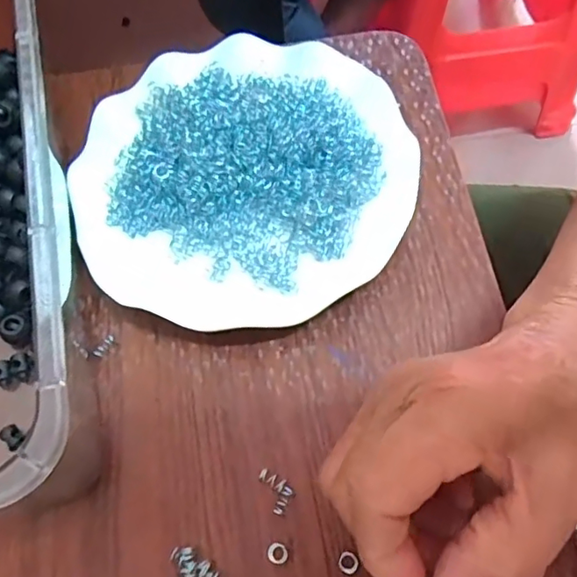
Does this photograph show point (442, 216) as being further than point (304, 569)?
Yes

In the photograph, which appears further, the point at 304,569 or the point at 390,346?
the point at 390,346

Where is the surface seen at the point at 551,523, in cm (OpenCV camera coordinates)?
(7.8, 7.0, 16.5)

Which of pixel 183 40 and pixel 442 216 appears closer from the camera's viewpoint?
pixel 442 216

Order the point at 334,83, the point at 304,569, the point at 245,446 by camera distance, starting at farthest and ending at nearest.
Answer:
the point at 334,83, the point at 245,446, the point at 304,569

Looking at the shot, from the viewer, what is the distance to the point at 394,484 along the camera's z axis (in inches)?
6.60

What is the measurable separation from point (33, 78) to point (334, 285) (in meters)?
0.16

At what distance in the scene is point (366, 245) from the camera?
285mm

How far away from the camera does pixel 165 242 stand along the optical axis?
305 mm

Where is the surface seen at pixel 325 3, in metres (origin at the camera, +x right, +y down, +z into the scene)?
(0.057, -0.438, 0.856)

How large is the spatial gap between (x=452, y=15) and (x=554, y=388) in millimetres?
1371

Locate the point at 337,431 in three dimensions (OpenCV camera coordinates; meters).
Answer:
(0.023, 0.068, 0.266)

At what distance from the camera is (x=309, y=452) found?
0.26 metres

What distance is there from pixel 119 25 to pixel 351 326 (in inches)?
45.20

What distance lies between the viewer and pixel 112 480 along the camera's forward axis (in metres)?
0.26

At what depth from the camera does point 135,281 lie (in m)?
0.28

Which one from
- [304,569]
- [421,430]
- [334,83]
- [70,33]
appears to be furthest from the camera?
[70,33]

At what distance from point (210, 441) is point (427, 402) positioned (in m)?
0.13

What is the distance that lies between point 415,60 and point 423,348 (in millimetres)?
194

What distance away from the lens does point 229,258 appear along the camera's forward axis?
0.30 metres

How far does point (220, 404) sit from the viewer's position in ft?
0.90

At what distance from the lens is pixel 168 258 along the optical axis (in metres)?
0.30

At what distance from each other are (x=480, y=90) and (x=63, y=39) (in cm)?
89.3
